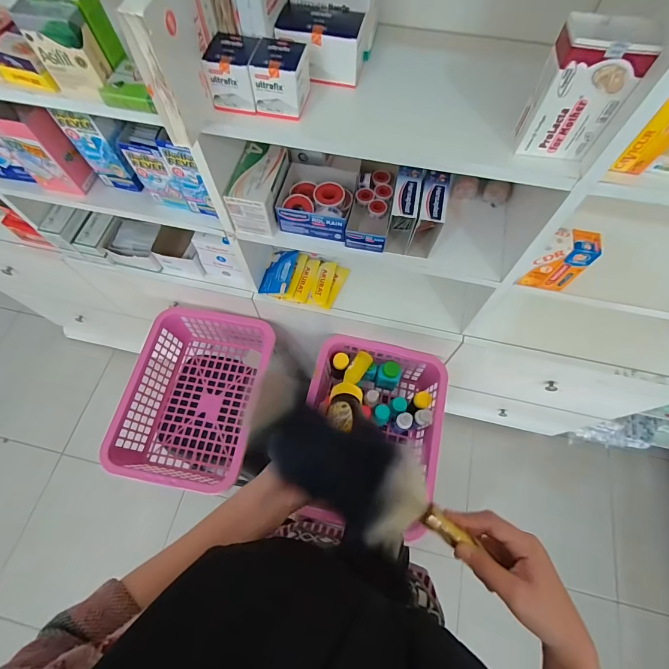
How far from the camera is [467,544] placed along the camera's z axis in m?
0.346

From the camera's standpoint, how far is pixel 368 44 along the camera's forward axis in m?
0.484

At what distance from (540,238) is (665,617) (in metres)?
1.398

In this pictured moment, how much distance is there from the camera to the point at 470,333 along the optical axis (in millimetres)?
770

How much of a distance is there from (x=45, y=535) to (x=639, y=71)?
1.966 meters

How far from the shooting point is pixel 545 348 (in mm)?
943

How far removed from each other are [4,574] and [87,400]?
2.059 ft

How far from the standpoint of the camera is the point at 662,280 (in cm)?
69.0

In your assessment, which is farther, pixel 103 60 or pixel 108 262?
pixel 108 262

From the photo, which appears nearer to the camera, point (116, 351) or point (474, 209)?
point (474, 209)

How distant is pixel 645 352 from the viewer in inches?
32.74

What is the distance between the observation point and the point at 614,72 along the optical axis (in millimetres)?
338

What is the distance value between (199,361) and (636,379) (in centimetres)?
104.6

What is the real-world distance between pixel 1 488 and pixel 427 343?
1.608 meters

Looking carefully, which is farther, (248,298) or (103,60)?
(248,298)

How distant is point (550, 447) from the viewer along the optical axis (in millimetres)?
1321

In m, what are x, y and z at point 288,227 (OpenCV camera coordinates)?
(-0.081, -0.189, 0.644)

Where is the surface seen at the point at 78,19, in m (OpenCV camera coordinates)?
(-0.288, -0.354, 0.410)

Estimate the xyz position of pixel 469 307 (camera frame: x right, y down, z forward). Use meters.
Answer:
(0.301, -0.061, 0.817)

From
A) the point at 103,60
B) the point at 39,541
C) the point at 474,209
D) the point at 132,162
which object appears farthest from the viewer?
the point at 39,541

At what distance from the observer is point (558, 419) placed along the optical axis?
1176mm

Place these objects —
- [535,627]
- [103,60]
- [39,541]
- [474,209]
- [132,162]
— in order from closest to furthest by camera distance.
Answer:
1. [535,627]
2. [103,60]
3. [132,162]
4. [474,209]
5. [39,541]

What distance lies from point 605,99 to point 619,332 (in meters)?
0.669
